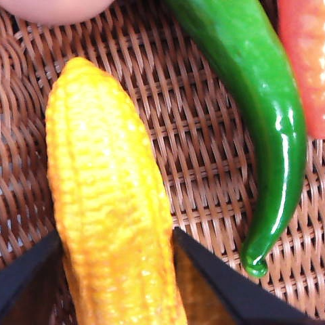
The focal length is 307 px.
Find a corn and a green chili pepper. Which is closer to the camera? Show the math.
Corn: at (110, 202), depth ≈ 10.8 cm
Green chili pepper: at (251, 115), depth ≈ 13.0 cm
Compare the depths: 10.8 < 13.0
Closer: corn
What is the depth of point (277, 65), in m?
0.12
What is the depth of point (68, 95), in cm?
11.5
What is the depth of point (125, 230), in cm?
10.7
